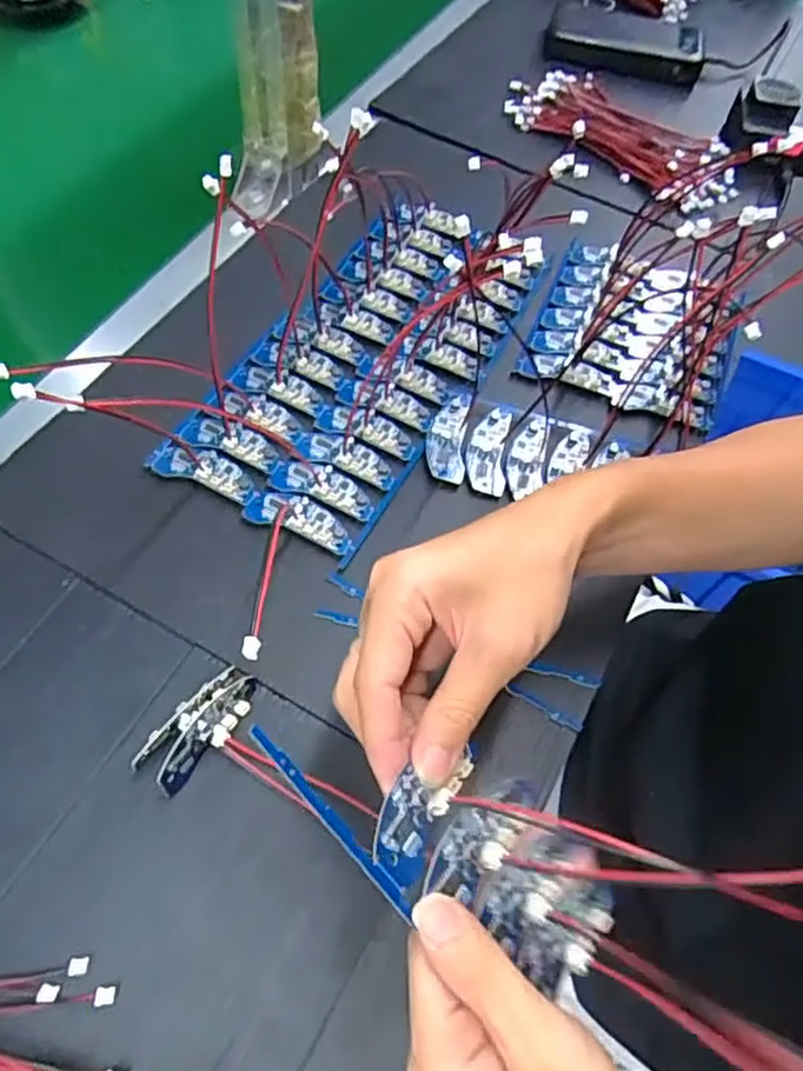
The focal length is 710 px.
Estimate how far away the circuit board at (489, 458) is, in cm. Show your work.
Opposite edges: (493, 408), (484, 495)
Real size: about 5.6 cm
Size in pixels = sqrt((493 - 484)^2 + (495 - 408)^2) = 87 px
Distance = focal length * real size / size in pixels = 710 * 5.6 / 87 = 45.7 cm
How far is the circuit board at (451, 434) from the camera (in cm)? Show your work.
Opposite edges: (459, 393), (449, 485)
Real size: about 5.9 cm
Size in pixels = sqrt((459 - 449)^2 + (485 - 393)^2) = 93 px
Distance = focal length * real size / size in pixels = 710 * 5.9 / 93 = 45.0 cm
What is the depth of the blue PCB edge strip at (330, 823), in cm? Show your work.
Opposite edges: (251, 726), (411, 913)
Real size: about 8.4 cm
Size in pixels = sqrt((411 - 251)^2 + (913 - 726)^2) = 246 px
Distance = focal length * real size / size in pixels = 710 * 8.4 / 246 = 24.2 cm
